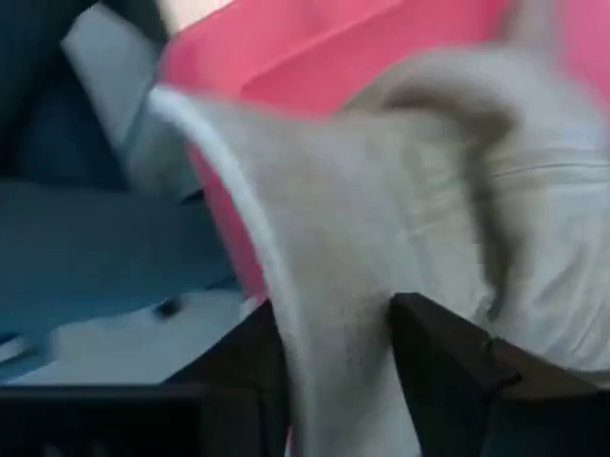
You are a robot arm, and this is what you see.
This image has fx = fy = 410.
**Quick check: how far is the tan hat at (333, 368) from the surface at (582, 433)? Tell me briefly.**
Looks like 0.047m.

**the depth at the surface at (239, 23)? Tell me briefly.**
Roughly 0.260m.

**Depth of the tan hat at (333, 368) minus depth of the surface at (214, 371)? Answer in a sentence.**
The tan hat at (333, 368) is farther by 0.021m.

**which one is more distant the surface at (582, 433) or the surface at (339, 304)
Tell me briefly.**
The surface at (339, 304).

